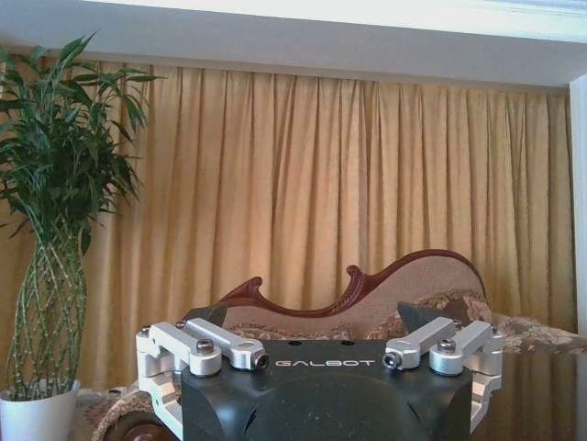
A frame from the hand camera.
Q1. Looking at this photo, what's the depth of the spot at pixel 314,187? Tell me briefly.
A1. Estimated at 265 cm.

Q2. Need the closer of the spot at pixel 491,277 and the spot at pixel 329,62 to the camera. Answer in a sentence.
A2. The spot at pixel 329,62 is nearer the lens.

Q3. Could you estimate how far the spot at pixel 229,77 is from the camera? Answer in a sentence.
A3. It's roughly 263 cm from the lens.

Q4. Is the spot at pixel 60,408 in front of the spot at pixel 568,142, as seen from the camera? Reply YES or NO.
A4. YES

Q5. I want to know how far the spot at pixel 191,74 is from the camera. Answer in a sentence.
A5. That's 260 cm.

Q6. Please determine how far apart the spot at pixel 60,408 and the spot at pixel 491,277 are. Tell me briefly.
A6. roughly 287 cm

